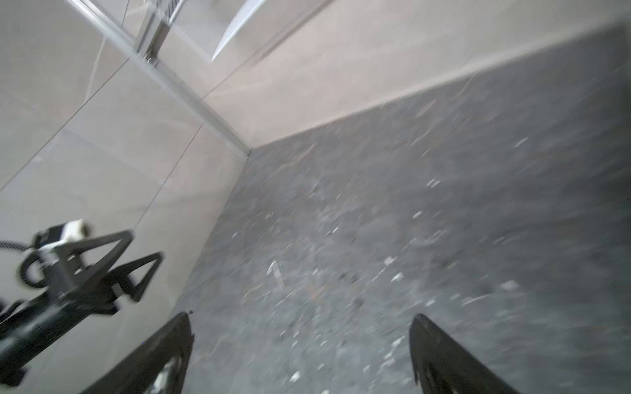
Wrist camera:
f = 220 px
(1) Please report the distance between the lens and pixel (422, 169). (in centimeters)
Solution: The depth is 35.2 cm.
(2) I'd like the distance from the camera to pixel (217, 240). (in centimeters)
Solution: 66.4 cm from the camera.
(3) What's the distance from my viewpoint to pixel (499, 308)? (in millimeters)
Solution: About 221 mm.
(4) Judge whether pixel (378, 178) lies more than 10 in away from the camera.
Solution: Yes.
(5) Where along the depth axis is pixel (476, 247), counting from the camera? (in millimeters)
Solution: Roughly 258 mm from the viewpoint.
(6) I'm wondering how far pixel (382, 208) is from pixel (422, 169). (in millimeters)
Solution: It comes to 85 mm.
